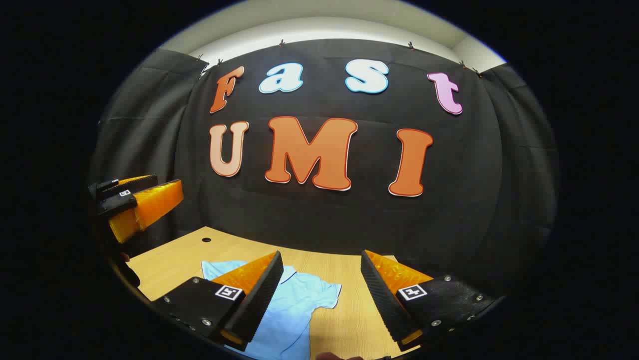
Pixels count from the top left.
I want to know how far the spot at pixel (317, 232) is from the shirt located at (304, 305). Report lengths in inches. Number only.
14.4
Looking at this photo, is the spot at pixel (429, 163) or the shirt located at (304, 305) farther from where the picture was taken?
spot at pixel (429, 163)
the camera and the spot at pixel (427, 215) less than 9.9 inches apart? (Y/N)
N
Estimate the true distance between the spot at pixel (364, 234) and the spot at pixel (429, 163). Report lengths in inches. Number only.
17.2
